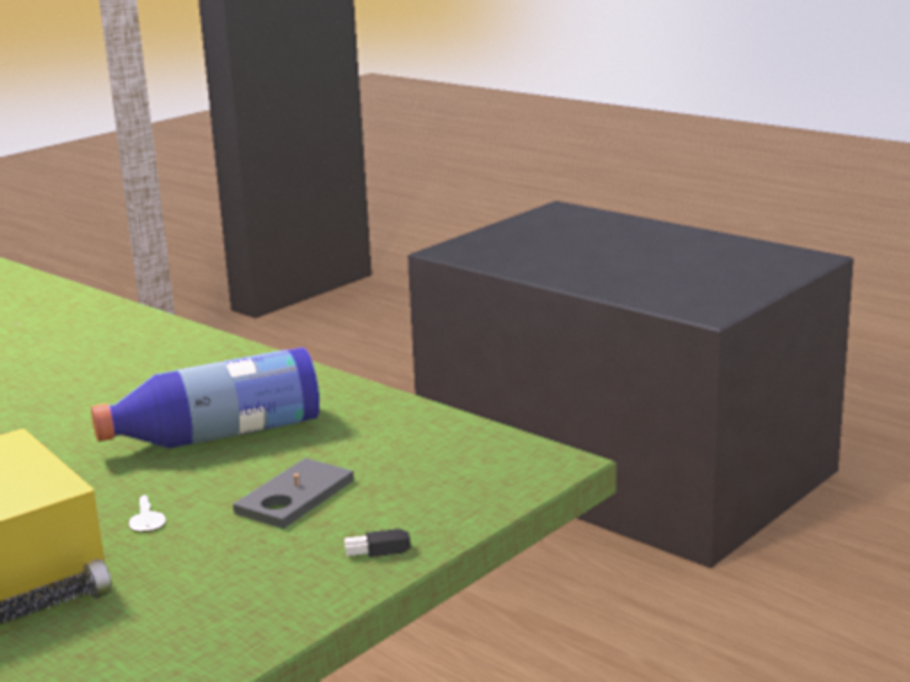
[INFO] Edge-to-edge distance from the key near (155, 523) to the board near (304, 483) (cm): 5.1cm
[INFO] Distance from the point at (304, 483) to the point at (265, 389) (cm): 11.5cm
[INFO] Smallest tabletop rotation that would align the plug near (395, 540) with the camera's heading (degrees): 81°
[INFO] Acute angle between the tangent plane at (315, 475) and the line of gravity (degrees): 90°
